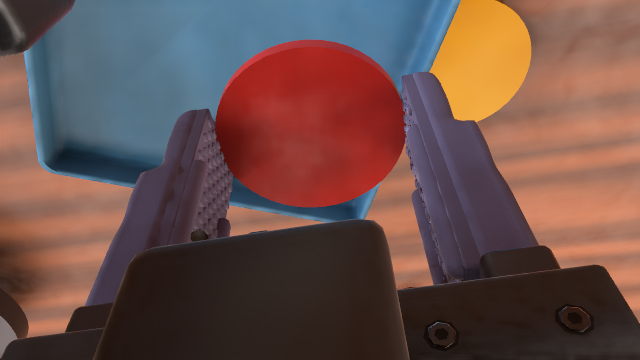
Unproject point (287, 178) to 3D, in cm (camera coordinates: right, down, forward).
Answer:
(-1.1, -0.1, 16.4)

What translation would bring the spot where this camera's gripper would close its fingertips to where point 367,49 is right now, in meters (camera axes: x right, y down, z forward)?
(0.031, -0.060, 0.129)

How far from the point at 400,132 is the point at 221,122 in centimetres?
5.6

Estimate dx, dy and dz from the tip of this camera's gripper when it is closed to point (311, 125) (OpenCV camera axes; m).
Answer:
(0.000, 0.000, -0.007)

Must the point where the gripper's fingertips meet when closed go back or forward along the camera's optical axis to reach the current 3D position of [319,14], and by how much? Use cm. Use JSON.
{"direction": "forward", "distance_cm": 11.5}

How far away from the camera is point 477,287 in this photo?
7.2cm

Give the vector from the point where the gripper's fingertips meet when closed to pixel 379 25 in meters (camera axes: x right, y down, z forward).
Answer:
(0.037, -0.071, 0.120)

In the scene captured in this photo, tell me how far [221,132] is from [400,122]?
0.056 m

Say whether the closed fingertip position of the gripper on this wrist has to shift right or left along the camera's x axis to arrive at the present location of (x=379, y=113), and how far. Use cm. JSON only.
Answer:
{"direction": "right", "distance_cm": 2.1}

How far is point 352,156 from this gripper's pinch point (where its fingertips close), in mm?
16

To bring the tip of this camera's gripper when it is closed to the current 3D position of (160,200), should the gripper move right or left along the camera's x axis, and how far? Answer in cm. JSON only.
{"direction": "left", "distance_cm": 3.6}

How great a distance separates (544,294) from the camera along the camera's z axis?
69 mm

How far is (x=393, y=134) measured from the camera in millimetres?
154

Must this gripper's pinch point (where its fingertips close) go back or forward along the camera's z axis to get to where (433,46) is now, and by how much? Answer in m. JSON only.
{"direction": "forward", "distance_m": 0.108}

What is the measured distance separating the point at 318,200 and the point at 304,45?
5.7 cm

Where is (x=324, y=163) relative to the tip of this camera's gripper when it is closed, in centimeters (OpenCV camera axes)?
(0.4, 1.1, 0.3)

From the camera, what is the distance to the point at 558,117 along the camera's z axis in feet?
1.234

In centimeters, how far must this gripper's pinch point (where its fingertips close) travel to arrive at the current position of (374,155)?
2.2

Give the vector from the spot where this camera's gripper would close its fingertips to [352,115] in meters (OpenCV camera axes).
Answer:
(0.013, -0.003, -0.008)

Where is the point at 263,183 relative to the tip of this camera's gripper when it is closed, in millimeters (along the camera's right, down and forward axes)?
(-16, 18, 8)
